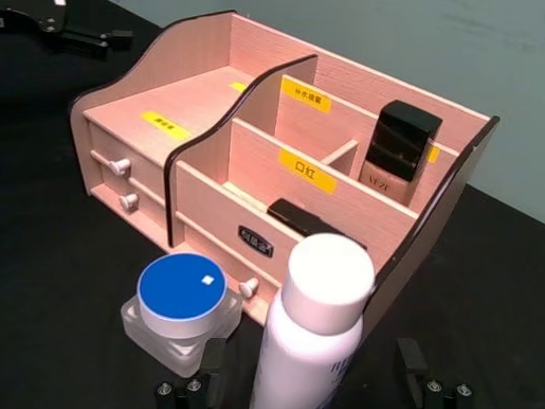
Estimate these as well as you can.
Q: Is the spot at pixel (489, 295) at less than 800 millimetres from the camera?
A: yep
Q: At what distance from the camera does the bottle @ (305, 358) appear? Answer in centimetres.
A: Looks like 16.8 centimetres.
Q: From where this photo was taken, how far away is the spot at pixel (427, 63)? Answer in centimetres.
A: Around 47.9 centimetres.
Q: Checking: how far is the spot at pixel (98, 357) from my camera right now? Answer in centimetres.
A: The spot at pixel (98, 357) sits about 27.2 centimetres away.
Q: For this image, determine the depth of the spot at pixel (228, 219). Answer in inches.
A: 11.3 inches or so.
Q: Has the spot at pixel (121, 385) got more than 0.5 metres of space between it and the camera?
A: nope
